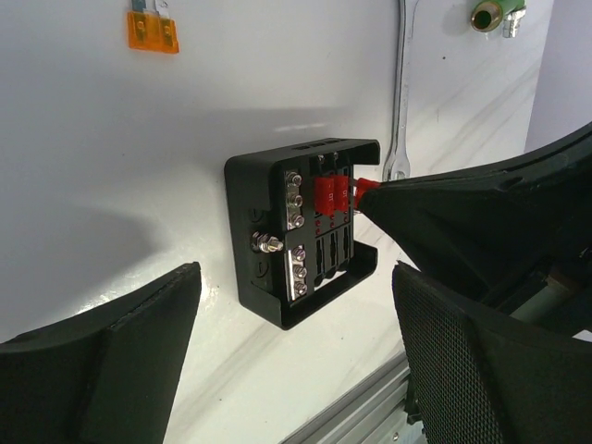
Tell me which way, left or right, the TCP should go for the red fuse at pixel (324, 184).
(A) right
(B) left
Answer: (A) right
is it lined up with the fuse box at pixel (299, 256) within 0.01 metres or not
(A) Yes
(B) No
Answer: (B) No
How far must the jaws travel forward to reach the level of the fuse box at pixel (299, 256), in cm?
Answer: 2.1 centimetres
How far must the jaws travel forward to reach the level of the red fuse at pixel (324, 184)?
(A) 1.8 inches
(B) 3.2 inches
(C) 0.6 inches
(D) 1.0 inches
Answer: (A) 1.8 inches
